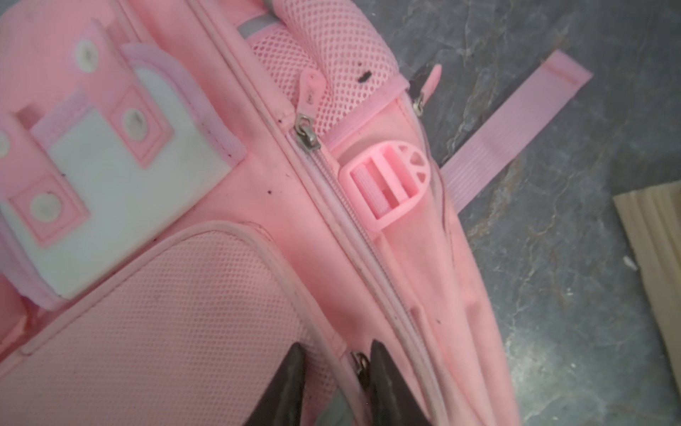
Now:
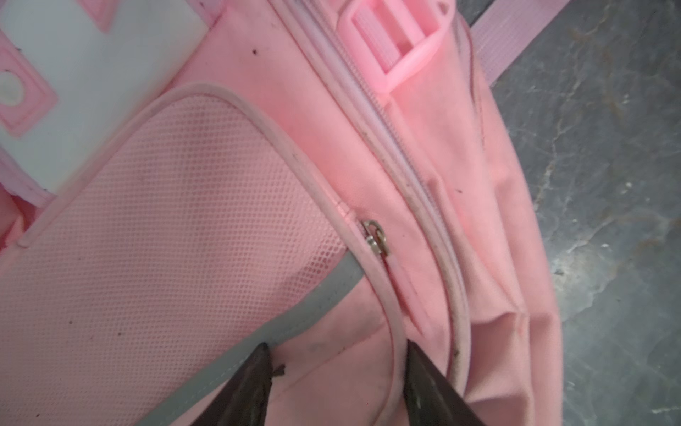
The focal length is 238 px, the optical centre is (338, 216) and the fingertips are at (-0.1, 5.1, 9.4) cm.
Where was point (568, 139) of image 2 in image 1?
[525, 316]
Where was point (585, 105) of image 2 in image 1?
[538, 290]
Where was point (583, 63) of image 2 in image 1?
[536, 256]
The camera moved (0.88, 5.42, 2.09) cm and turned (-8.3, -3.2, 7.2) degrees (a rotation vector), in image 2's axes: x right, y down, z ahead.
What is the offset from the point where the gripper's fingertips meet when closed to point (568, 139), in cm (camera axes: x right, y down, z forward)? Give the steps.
In image 1: (525, 316)
Lens distortion: small, but non-square pixels can throw off triangulation
Depth ≈ 11.3 cm
Right of the camera ≈ 11.0 cm
Down from the camera ≈ -3.4 cm
Offset = (right, down, depth) − fingertips = (11.0, -3.4, 11.3) − (-0.1, 5.1, 9.4) = (11.1, -8.5, 1.9) cm
Between the fingers? no
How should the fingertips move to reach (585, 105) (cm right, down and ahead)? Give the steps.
In image 1: (538, 290)
Lens distortion: small, but non-square pixels can throw off triangulation
Depth ≈ 11.2 cm
Right of the camera ≈ 11.7 cm
Down from the camera ≈ -4.9 cm
Offset = (right, down, depth) − fingertips = (11.7, -4.9, 11.2) − (-0.1, 5.1, 9.4) = (11.8, -10.0, 1.8) cm
Between the fingers? no
